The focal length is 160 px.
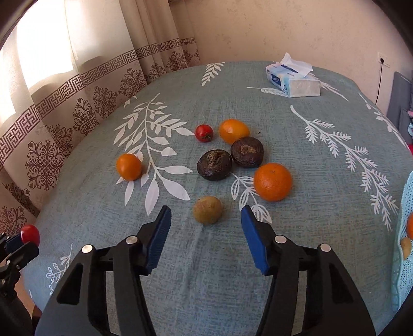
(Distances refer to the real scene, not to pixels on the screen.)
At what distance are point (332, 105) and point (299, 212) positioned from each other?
28.1 centimetres

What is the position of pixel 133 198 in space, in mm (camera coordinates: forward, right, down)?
(192, -94, 38)

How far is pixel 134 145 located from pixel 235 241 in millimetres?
244

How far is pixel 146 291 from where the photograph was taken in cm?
11.0

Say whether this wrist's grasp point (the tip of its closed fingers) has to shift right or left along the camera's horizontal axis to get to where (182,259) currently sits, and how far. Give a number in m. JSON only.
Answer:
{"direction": "left", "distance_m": 0.022}

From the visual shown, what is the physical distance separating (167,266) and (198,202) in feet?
0.227

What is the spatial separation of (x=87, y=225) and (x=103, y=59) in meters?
0.582

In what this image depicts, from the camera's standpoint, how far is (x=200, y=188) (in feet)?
0.599

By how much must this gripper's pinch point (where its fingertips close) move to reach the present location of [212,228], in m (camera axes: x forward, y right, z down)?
(0.018, 0.006, 0.021)

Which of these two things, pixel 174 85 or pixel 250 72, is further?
pixel 174 85

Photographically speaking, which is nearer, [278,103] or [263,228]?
[263,228]

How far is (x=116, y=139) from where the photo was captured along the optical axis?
301 mm

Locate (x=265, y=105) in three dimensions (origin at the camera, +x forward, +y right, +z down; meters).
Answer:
(0.271, 0.117, -0.123)

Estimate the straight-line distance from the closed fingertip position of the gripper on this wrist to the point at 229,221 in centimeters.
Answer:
3.3

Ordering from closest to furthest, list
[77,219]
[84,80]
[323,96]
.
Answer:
[77,219] → [323,96] → [84,80]

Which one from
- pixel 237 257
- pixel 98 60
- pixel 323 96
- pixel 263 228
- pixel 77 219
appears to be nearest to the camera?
pixel 263 228

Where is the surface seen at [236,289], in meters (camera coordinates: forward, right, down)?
(0.101, 0.026, 0.098)

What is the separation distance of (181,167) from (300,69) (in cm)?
33.7

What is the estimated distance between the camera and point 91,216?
17.9cm

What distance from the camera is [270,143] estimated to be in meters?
0.207

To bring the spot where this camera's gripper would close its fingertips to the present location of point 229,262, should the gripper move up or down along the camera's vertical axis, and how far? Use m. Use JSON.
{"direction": "down", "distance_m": 0.044}

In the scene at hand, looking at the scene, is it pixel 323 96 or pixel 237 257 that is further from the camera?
pixel 323 96

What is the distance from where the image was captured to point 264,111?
0.261 metres

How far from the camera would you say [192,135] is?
256 mm

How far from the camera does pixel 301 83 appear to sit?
0.255m

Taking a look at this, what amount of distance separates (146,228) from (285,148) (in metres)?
0.192

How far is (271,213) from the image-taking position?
144 millimetres
